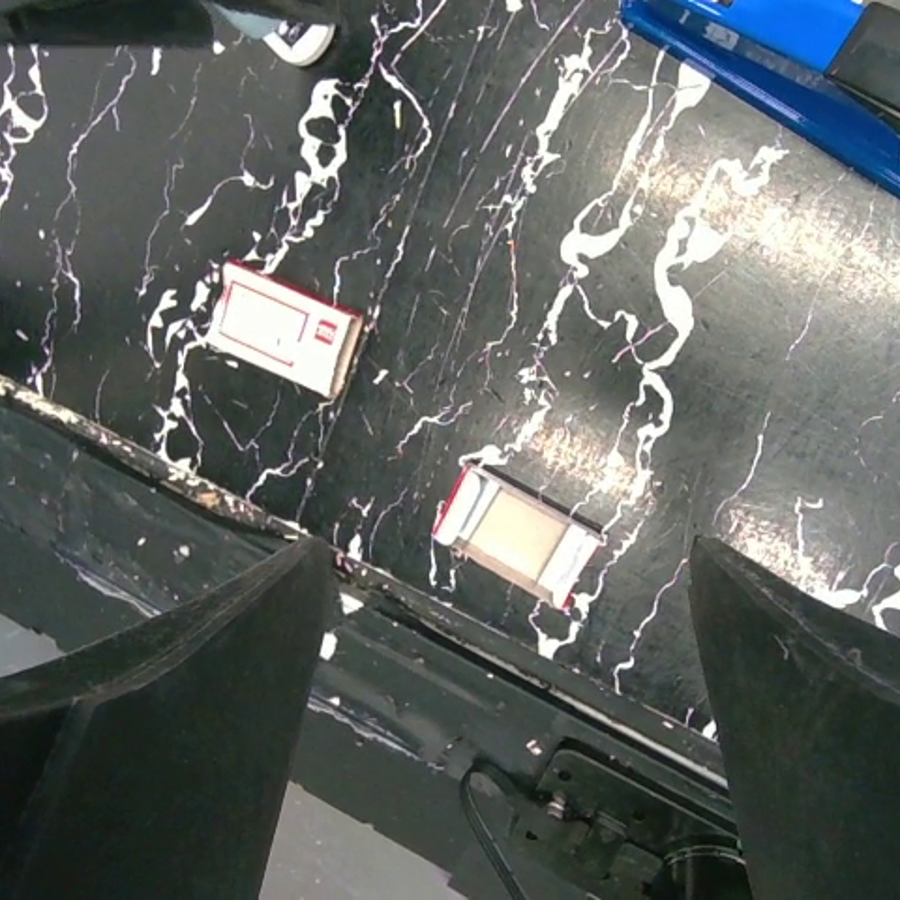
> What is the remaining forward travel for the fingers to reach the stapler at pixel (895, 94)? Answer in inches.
6.0 inches.
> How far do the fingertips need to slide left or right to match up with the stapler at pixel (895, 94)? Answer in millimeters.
Right by 120 millimeters.
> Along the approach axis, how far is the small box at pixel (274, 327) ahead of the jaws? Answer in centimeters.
18.2 centimeters.
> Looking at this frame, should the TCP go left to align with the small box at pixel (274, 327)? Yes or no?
Yes.
